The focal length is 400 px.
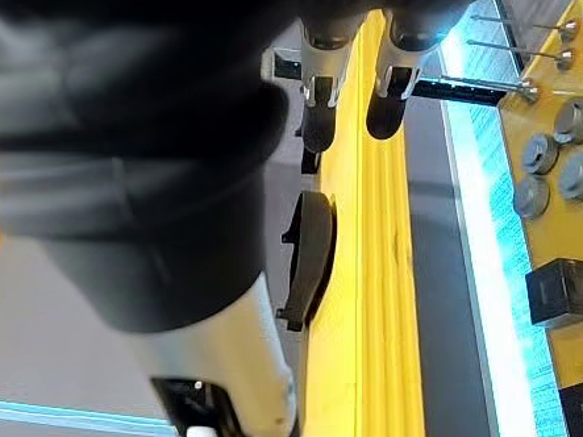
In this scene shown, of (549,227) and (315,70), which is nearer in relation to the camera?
(315,70)

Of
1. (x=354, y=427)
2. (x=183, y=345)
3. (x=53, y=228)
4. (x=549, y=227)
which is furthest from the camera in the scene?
(x=549, y=227)

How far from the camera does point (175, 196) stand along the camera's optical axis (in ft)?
0.227

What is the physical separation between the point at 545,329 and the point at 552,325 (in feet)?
0.122

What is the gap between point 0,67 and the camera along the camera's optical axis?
56 mm

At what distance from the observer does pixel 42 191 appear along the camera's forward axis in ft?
0.219

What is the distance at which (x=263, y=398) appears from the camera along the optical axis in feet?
0.347

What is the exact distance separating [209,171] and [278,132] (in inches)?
0.62

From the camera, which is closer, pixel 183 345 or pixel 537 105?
pixel 183 345

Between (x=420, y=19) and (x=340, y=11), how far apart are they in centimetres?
2.1

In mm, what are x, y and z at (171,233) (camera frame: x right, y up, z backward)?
(-22, -3, -74)

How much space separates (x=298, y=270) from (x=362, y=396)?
0.235 metres

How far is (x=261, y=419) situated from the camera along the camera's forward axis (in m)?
0.110

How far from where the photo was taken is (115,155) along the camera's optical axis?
0.064m

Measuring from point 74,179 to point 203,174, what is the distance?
0.021m

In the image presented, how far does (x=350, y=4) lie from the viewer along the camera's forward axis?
0.092m

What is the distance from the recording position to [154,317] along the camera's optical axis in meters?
0.087

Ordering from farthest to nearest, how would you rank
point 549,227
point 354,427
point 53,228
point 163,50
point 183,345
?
1. point 549,227
2. point 354,427
3. point 183,345
4. point 53,228
5. point 163,50

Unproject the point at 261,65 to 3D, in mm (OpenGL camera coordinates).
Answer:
(-5, 25, -65)

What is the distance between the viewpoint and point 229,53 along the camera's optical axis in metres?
0.054

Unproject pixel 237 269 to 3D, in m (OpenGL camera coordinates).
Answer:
(-0.012, -0.011, -0.087)

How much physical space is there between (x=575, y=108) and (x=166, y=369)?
2.464ft

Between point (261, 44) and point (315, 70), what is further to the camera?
point (315, 70)
